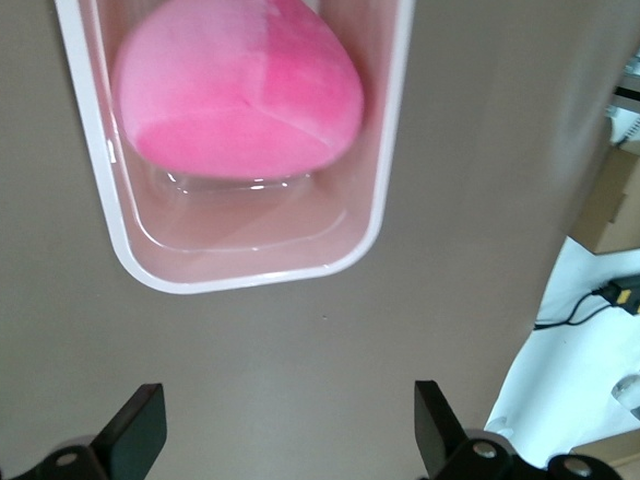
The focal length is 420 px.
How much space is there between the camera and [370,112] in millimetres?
363

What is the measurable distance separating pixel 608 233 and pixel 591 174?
9.9 centimetres

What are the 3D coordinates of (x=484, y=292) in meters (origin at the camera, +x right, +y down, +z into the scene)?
(0.283, 0.090, 0.729)

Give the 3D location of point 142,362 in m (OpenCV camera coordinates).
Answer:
(-0.251, 0.173, 0.594)

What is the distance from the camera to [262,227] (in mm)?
446

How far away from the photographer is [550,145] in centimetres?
60.2

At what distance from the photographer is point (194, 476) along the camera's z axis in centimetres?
76.7

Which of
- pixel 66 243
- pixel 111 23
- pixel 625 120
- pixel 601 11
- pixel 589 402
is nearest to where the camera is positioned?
pixel 111 23

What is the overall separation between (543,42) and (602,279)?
1.690ft

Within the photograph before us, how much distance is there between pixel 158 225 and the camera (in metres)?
0.41

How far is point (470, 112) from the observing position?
1.756 ft

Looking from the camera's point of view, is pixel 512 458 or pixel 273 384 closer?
pixel 512 458

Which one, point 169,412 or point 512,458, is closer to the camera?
point 512,458

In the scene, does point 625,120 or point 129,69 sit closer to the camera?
point 129,69

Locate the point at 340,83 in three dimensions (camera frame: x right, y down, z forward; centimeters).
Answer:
(1.6, -12.3, 33.0)

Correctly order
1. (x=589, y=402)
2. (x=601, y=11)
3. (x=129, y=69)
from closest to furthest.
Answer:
(x=129, y=69) < (x=601, y=11) < (x=589, y=402)

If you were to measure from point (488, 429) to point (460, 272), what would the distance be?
0.53 meters

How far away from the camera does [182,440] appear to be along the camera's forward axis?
2.314ft

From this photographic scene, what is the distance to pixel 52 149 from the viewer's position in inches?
16.52

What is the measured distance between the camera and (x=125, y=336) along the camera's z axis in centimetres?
56.2

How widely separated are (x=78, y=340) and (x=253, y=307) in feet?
0.76

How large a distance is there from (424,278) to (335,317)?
153 millimetres

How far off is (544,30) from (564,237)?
357mm
